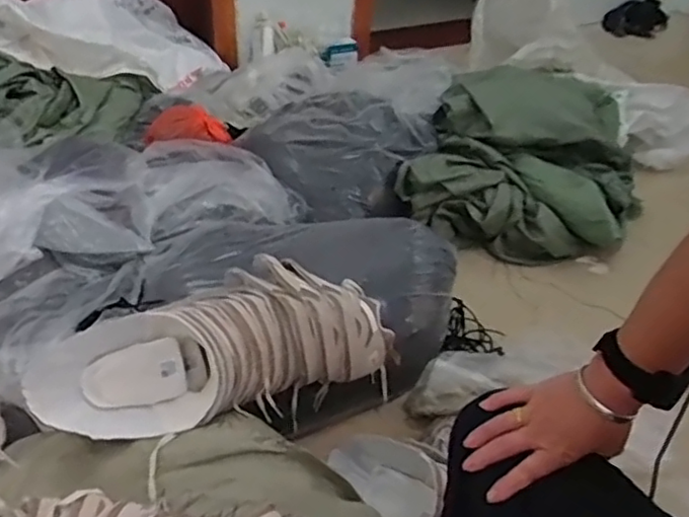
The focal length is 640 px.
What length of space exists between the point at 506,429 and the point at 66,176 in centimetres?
106.3

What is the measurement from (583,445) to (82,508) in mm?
491

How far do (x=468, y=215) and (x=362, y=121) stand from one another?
340 millimetres

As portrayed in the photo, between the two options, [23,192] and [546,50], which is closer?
[23,192]

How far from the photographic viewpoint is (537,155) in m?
1.599

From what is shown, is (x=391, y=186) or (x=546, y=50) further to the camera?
(x=546, y=50)

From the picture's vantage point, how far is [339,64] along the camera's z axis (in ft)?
7.309

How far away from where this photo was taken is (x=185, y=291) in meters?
1.156

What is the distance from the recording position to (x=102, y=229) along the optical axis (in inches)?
50.08

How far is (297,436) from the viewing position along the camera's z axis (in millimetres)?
1041

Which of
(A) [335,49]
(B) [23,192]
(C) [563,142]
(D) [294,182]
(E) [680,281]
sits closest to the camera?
(E) [680,281]

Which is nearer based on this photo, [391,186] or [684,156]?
[391,186]

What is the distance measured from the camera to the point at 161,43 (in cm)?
193.0

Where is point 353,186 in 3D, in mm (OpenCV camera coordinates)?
(19, -163, 1442)

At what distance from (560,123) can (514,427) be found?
3.832 ft

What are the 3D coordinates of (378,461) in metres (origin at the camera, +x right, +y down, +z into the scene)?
(0.051, 0.305, 0.964)

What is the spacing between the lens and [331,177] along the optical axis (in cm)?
144.6

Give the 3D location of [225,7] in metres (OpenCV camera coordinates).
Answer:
(-0.367, -0.772, 1.976)

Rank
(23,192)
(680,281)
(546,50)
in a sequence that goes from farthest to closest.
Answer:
(546,50) > (23,192) > (680,281)

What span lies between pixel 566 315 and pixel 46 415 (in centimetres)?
102.6

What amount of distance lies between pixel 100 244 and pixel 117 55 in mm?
745

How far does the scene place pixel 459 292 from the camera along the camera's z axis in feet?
4.319

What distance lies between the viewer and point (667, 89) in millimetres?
2066
